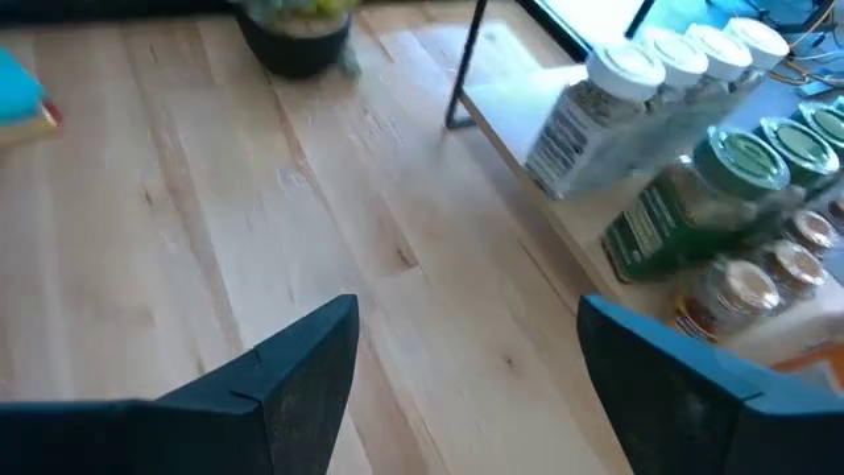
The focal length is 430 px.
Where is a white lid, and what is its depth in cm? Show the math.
Pixel: (625, 70)
Edge pixels: (595, 49), (656, 90)
Apparent size = sqrt((656 - 595)**2 + (90 - 49)**2) = 73 px
Real size ~ 4.3 cm
Depth = focal length * real size / apparent size = 430 * 4.3 / 73 = 25.3 cm
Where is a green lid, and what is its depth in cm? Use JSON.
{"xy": [740, 164], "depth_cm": 21.5}
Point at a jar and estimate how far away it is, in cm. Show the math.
Pixel: (690, 213)
Edge pixels: (627, 281), (760, 140)
Apparent size = sqrt((760 - 627)**2 + (281 - 140)**2) = 194 px
Real size ~ 11.0 cm
Depth = focal length * real size / apparent size = 430 * 11.0 / 194 = 24.4 cm
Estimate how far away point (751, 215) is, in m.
0.228
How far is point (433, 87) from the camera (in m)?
0.443
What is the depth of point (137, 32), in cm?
40.1
